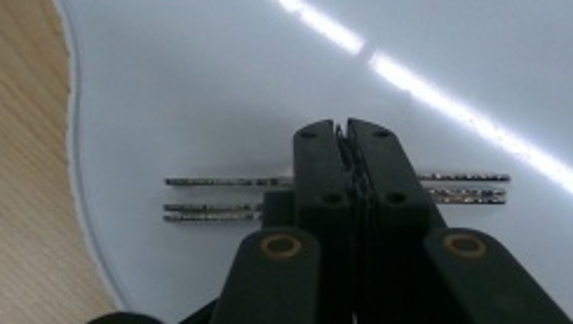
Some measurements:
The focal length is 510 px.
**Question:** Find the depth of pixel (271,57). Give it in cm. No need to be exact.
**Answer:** 14 cm

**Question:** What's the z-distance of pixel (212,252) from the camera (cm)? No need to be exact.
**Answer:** 14 cm

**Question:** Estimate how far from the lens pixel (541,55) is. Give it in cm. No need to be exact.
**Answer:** 13 cm

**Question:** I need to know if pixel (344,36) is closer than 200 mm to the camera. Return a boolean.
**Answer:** True

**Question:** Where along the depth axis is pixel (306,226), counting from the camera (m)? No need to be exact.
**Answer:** 0.08 m

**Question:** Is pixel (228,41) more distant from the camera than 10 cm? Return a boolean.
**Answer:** True

